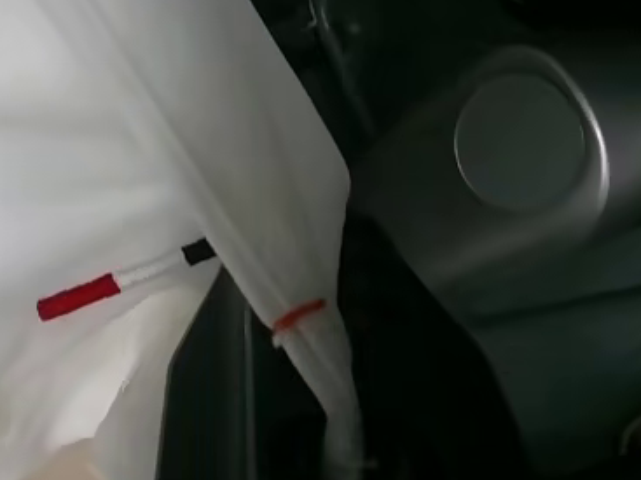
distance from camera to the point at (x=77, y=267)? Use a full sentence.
The distance from the camera to the point at (x=77, y=267) is 0.105 metres.
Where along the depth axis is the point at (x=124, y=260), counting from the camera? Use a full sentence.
The photo places the point at (x=124, y=260) at a depth of 0.104 metres.
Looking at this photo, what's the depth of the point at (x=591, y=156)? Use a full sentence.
The point at (x=591, y=156) appears at a camera distance of 0.263 metres.
